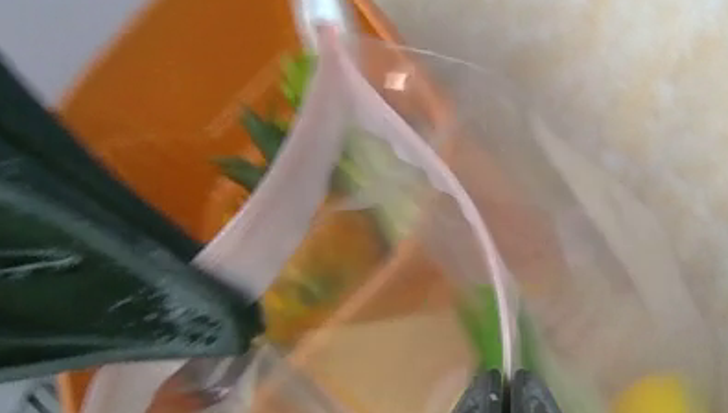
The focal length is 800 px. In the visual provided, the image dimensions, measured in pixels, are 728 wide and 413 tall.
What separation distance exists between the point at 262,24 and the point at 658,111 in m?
0.330

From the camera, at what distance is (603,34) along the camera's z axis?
1.870 ft

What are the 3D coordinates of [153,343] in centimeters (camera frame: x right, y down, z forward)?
(-4.2, 2.9, 17.5)

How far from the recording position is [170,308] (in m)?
0.170

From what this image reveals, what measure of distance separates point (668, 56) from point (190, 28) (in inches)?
14.30

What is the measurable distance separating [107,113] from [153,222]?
1.730 feet

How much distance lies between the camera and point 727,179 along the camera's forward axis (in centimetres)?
45.0

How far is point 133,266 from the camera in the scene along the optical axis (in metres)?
0.167

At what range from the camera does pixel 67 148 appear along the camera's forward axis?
177 mm

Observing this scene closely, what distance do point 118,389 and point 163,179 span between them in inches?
20.48

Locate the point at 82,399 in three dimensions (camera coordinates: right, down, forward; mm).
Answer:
(-153, 108, 474)

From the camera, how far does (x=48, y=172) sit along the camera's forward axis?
16.9cm

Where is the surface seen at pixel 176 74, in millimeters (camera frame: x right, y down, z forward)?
(-142, -101, 679)

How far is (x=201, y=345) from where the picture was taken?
0.567 feet

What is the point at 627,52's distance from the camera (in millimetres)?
546

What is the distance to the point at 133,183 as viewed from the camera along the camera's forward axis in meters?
0.691
